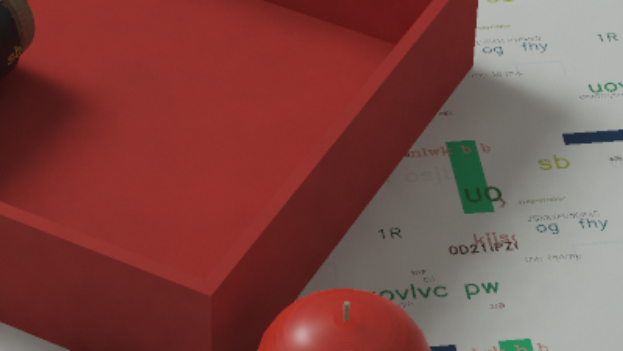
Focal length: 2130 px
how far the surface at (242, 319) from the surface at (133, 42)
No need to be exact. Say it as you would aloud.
Two hundred sixty-four millimetres.

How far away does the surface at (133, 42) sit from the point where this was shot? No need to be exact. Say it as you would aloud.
One thousand two hundred twenty-nine millimetres.

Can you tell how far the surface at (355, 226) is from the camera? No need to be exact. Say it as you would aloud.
One thousand one hundred nineteen millimetres.

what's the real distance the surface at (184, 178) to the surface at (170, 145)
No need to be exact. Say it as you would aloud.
Twenty-eight millimetres.

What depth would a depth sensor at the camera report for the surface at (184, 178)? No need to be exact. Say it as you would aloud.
One thousand one hundred forty-one millimetres.

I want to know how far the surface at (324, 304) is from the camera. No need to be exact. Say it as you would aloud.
Nine hundred sixty-eight millimetres.

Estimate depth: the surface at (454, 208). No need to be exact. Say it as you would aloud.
One thousand one hundred thirty-one millimetres.

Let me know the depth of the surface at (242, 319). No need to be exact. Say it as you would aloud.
One thousand nineteen millimetres.

